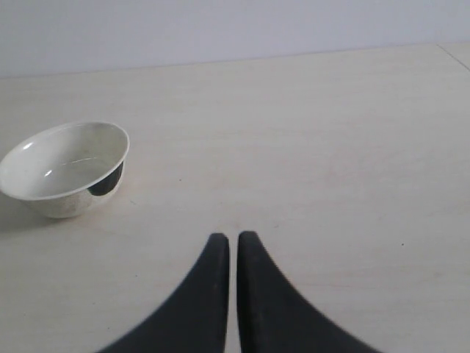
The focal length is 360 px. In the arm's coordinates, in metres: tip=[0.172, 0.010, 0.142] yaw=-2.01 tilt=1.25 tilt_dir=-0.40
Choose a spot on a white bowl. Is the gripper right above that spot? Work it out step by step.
White bowl: pixel (64, 169)
Spot straight below the gripper: below the image
Offset right in the image ≈ -0.202 m
Offset up in the image ≈ 0.241 m
Image right, in the arm's axes = (cos(yaw), sin(yaw)) = (cos(-2.01), sin(-2.01)) = (-0.425, -0.905)
Image up, in the arm's axes = (-sin(yaw), cos(yaw)) = (0.905, -0.425)
Move = offset right × image right + offset up × image up = -0.202 × (-0.425, -0.905) + 0.241 × (0.905, -0.425) = (0.304, 0.080) m
New position = tip + move = (0.172, 0.010) + (0.304, 0.080) = (0.476, 0.090) m
Distance to move = √(0.304² + 0.080²) = 0.314 m
Lined up (within 0.02 m)? 0.314 ≥ 0.02, so no
